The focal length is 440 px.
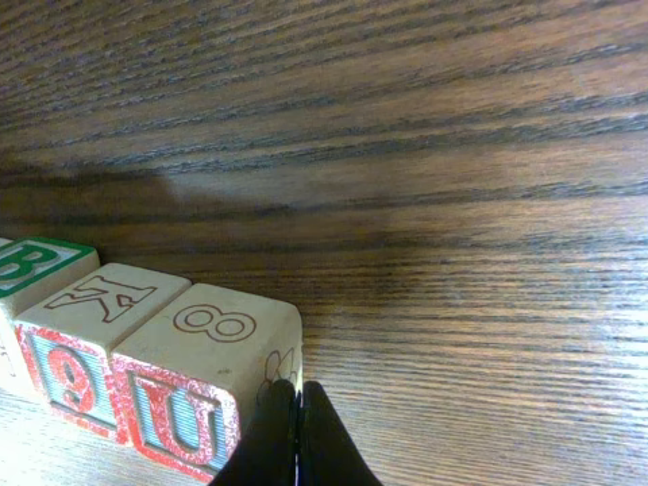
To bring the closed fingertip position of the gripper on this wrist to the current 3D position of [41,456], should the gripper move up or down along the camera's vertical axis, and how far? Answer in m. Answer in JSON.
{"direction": "down", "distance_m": 0.062}

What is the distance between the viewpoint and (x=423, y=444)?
10.7cm

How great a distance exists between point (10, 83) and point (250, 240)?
7.7cm

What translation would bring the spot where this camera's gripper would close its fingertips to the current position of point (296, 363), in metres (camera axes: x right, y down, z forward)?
(0.000, -0.006, 0.010)

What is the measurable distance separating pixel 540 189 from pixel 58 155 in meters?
0.12

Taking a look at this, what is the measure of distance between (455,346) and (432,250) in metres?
0.02

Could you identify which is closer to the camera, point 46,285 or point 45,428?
point 46,285

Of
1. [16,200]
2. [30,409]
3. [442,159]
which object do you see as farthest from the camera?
[30,409]

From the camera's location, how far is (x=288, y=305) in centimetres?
10.4

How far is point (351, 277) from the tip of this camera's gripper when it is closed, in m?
0.03

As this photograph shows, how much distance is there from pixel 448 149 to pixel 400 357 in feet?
0.15

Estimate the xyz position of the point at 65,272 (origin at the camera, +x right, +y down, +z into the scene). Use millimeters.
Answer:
(-68, 8, 110)

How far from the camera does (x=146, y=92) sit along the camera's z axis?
9.5 cm

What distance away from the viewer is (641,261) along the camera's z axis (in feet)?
0.25

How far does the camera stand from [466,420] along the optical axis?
10.0cm

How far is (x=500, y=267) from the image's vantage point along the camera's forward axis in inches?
3.32

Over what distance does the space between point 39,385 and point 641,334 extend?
0.421 feet

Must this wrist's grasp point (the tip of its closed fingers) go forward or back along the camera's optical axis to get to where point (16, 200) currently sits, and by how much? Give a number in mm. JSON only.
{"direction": "forward", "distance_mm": 31}

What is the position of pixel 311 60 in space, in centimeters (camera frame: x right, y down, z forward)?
(-0.2, -3.4, 8.1)

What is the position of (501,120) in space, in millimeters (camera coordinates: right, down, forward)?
(29, -20, 75)

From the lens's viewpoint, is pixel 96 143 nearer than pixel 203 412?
No

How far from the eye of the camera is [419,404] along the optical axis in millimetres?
103

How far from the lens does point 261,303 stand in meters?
0.10

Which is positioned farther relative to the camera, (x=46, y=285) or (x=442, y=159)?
(x=46, y=285)

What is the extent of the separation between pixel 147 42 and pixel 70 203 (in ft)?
0.17

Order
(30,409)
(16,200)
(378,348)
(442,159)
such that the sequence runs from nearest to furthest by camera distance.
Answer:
(442,159)
(378,348)
(16,200)
(30,409)

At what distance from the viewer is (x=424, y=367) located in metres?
0.10
